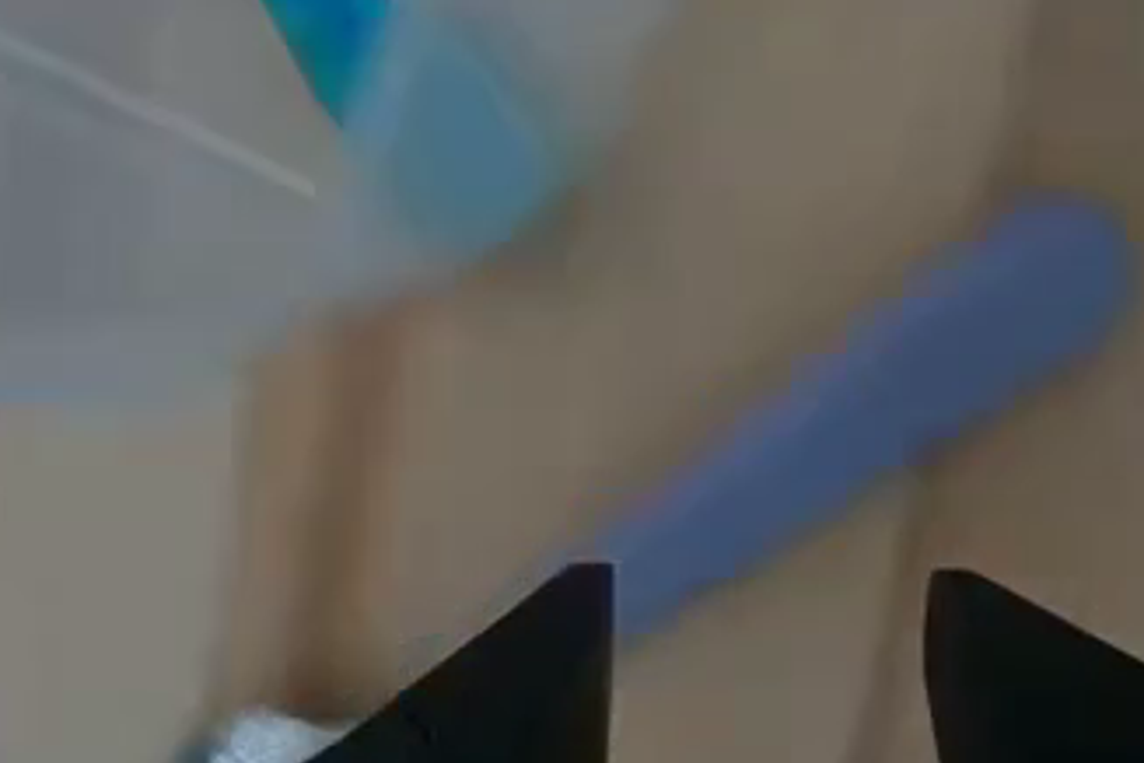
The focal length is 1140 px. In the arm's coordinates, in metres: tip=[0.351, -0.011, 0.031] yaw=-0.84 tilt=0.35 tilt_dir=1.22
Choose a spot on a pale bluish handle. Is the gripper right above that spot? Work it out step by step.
Pale bluish handle: pixel (855, 442)
Going straight down, the gripper lands at: (813, 572)
Offset right in the picture ≈ 0.005 m
Offset up in the picture ≈ 0.017 m
Picture right, in the arm's axes = (cos(yaw), sin(yaw)) = (cos(-0.84), sin(-0.84)) = (0.667, -0.745)
Picture up, in the arm's axes = (-sin(yaw), cos(yaw)) = (0.745, 0.667)
Move = offset right × picture right + offset up × picture up = 0.005 × (0.667, -0.745) + 0.017 × (0.745, 0.667) = (0.016, 0.008) m
Target = tip + move = (0.351, -0.011) + (0.016, 0.008) = (0.367, -0.003) m
Distance to move = √(0.016² + 0.008²) = 0.018 m
Lined up (within 0.02 m)? 0.018 < 0.02, so yes
